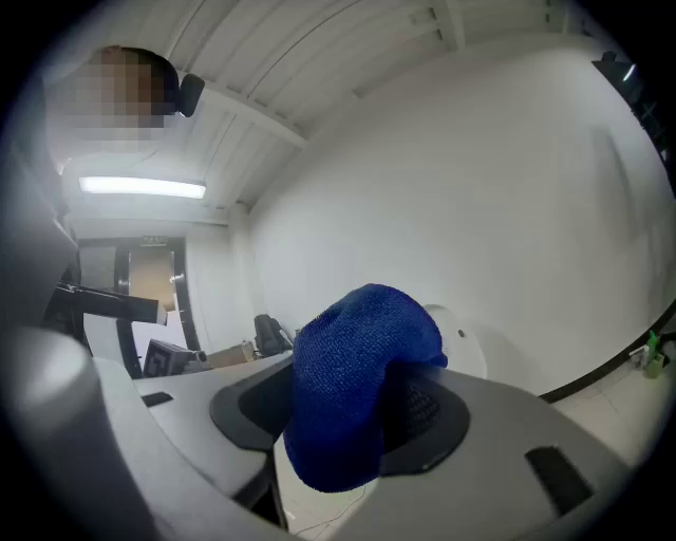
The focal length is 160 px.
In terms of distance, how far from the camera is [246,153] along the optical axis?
1.30 meters

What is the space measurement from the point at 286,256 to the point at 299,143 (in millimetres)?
1126

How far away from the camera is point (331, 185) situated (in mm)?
1178

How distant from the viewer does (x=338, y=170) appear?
1.13 meters

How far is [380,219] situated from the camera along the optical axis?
0.95m

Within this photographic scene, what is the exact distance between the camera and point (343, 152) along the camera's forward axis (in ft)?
3.60

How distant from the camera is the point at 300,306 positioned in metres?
1.42

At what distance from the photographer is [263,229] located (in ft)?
5.89

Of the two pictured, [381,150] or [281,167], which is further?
[281,167]

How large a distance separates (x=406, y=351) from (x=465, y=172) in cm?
105.4

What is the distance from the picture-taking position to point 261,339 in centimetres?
147.0

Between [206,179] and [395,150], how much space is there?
1967 millimetres

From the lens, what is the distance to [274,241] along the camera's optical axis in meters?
1.66

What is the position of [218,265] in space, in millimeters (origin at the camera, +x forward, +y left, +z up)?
(1823, 1601, 57)

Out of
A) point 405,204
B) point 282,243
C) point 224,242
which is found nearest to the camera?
point 405,204

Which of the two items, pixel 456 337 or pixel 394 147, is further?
pixel 394 147

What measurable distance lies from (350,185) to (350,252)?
0.49 metres

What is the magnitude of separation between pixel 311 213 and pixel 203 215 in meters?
1.73

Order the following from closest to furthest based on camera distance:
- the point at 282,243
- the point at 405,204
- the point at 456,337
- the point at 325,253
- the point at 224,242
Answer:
the point at 456,337 → the point at 405,204 → the point at 325,253 → the point at 282,243 → the point at 224,242

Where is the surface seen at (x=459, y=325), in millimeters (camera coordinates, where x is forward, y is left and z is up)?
(620, -567, -262)

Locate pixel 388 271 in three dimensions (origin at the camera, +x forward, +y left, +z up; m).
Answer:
(0.935, -0.297, -0.006)

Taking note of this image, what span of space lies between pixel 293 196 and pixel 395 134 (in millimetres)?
1044
